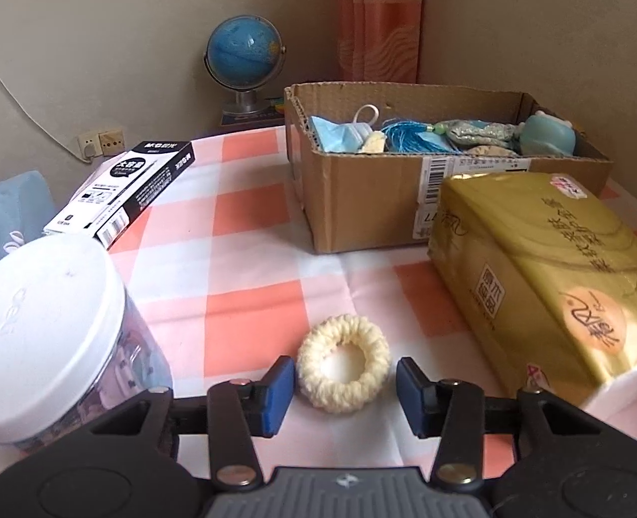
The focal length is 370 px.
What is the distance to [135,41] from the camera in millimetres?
899

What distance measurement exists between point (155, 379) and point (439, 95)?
0.995ft

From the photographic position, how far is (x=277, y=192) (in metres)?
0.291

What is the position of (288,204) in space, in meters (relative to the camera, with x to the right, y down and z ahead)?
(-0.022, -0.040, 0.275)

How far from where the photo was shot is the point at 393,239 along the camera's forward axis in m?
0.226

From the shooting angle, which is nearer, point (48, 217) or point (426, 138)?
point (426, 138)

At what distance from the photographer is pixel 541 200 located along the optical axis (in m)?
0.163

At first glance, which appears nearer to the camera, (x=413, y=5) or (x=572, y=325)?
(x=572, y=325)

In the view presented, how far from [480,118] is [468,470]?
1.082 ft

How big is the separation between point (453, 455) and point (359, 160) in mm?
150

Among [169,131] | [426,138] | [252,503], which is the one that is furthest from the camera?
[169,131]

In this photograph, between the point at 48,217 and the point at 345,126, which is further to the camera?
the point at 48,217

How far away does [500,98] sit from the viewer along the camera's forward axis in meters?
0.300

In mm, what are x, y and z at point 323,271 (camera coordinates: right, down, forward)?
(3, 7, 220)

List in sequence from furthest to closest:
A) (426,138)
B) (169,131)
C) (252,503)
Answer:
1. (169,131)
2. (426,138)
3. (252,503)

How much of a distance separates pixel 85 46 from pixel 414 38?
0.964m

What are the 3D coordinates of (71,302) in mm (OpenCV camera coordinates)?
(-91, 14, 114)

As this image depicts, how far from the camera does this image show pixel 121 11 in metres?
0.823

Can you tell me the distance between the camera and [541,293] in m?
0.121

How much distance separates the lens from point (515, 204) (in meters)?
0.160

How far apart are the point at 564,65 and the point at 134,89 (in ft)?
3.731

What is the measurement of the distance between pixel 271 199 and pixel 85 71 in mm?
1093

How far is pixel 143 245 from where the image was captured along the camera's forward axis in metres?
0.251
